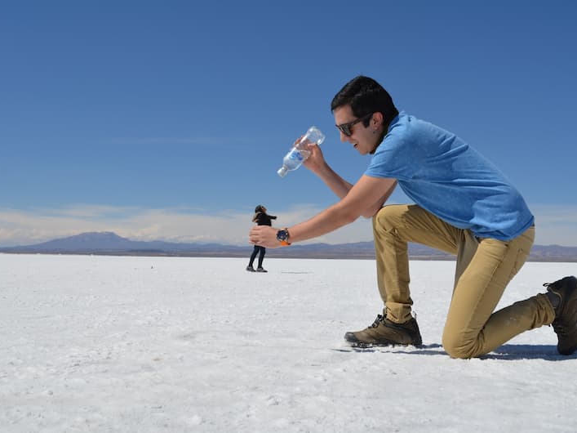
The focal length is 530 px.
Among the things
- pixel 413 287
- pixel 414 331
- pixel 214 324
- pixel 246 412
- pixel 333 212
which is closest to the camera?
pixel 246 412

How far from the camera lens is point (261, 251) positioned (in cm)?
1361

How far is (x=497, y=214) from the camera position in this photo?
9.32 feet

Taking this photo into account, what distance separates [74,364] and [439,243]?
7.37ft

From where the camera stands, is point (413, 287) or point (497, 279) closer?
point (497, 279)

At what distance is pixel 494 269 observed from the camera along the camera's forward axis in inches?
111

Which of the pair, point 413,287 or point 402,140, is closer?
point 402,140

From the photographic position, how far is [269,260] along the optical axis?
2581 centimetres

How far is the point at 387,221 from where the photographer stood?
3.33m

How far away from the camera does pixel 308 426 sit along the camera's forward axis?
69.7 inches

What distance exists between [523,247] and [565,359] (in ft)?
2.22

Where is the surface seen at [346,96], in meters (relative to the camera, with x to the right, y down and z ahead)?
(0.32, -0.67, 2.94)

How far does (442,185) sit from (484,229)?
33cm

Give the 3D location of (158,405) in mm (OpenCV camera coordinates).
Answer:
(-490, 714, 2000)

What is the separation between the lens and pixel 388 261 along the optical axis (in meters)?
3.37

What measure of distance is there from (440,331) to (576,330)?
124cm

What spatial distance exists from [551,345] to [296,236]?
203 cm

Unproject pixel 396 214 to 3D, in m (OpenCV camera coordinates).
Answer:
(0.68, -0.01, 3.32)

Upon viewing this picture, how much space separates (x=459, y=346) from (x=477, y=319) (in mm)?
179

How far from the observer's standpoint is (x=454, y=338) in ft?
9.43

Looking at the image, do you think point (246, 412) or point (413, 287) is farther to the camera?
point (413, 287)

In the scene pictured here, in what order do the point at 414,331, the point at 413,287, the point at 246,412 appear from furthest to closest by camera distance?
the point at 413,287 > the point at 414,331 > the point at 246,412

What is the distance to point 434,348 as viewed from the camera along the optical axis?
3.33 m
